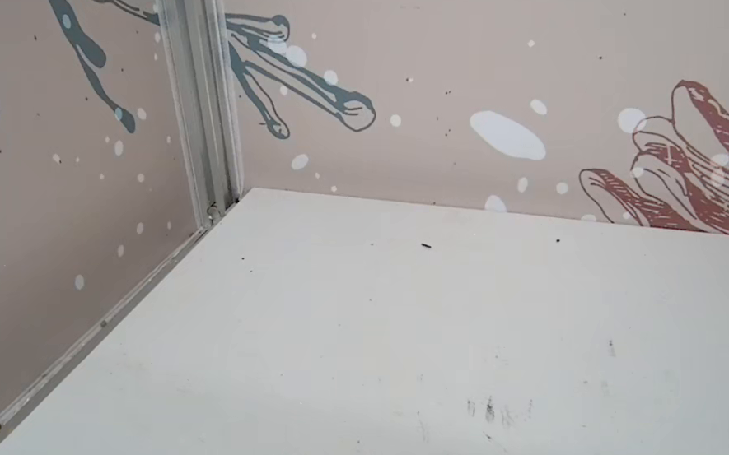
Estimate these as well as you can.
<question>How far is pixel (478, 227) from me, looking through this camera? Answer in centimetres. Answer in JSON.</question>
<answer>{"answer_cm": 44.8}</answer>
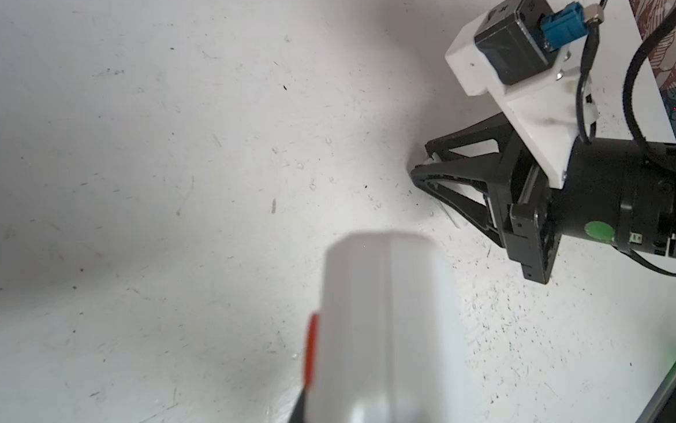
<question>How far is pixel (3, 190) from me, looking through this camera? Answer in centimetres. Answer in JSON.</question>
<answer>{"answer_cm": 18.1}</answer>
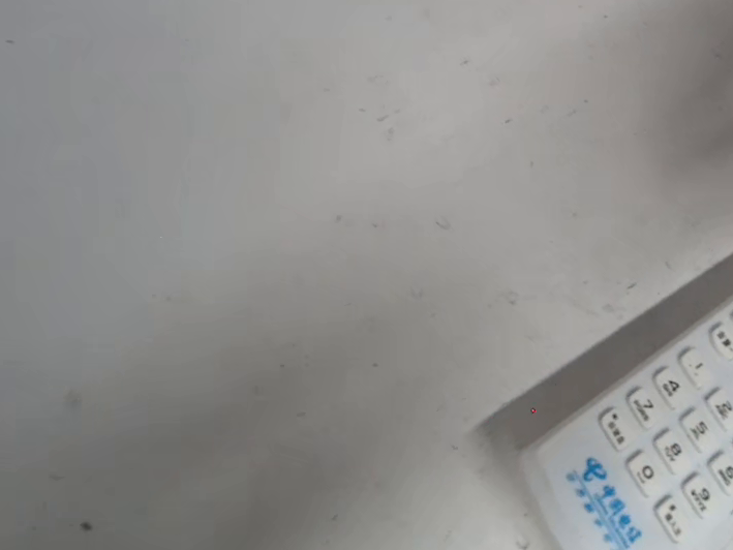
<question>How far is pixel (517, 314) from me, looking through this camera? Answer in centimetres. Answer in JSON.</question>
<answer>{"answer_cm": 22.9}</answer>
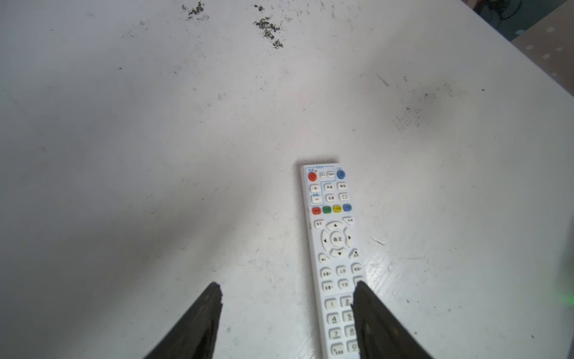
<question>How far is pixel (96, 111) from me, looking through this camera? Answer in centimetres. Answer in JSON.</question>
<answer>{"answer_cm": 20.7}</answer>
